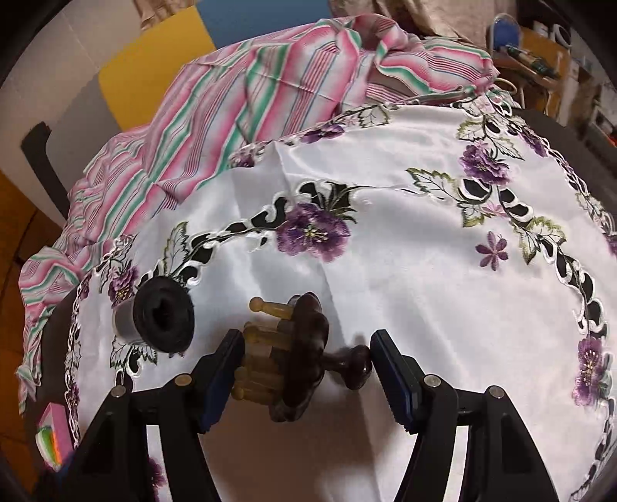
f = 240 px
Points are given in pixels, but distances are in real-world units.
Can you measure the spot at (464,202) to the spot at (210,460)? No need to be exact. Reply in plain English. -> The spot at (464,202) and the spot at (210,460) sit about 29 centimetres from each other.
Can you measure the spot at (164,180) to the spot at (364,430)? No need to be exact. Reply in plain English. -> The spot at (164,180) and the spot at (364,430) sit about 49 centimetres from each other.
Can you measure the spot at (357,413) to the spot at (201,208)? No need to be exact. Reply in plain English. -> The spot at (357,413) and the spot at (201,208) sit about 23 centimetres from each other.
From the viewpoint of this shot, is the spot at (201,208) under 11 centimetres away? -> No.
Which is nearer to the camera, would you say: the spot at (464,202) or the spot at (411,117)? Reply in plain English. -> Between the spot at (464,202) and the spot at (411,117), the one that comes first in depth is the spot at (464,202).
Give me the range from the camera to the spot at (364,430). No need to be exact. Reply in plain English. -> The spot at (364,430) has a depth from the camera of 11 centimetres.
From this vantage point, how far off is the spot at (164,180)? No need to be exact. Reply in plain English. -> The spot at (164,180) has a depth from the camera of 38 centimetres.
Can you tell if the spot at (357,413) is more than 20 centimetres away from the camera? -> No.
